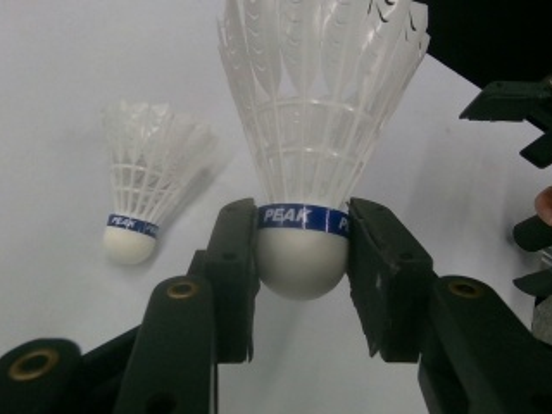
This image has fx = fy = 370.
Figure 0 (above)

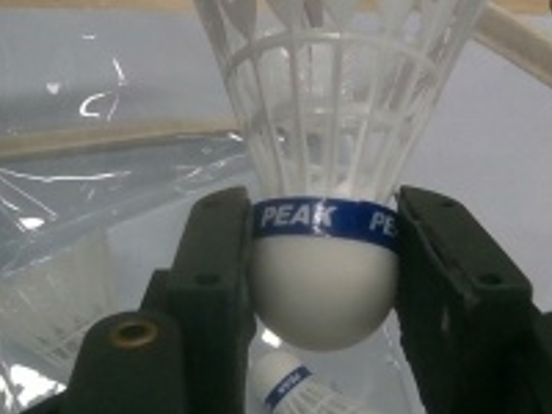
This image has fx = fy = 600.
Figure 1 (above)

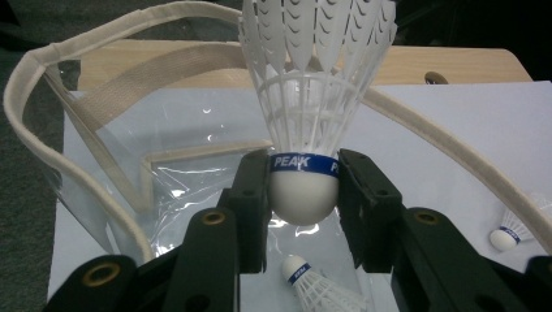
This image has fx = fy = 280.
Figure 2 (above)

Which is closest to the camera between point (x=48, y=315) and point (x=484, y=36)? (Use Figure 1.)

point (x=484, y=36)

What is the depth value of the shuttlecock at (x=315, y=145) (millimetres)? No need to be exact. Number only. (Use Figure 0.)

82

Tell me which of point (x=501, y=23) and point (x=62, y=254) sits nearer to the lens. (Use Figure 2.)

point (x=62, y=254)

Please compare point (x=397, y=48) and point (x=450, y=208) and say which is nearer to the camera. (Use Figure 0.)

point (x=397, y=48)

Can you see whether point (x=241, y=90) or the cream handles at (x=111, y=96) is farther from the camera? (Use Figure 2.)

point (x=241, y=90)

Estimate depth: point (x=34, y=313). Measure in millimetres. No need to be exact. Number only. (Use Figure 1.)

275

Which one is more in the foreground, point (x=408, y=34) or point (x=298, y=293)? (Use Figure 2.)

point (x=298, y=293)

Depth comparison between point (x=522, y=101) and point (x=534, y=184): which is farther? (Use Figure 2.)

point (x=522, y=101)

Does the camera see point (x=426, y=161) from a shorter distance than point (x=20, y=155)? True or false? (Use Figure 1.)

false

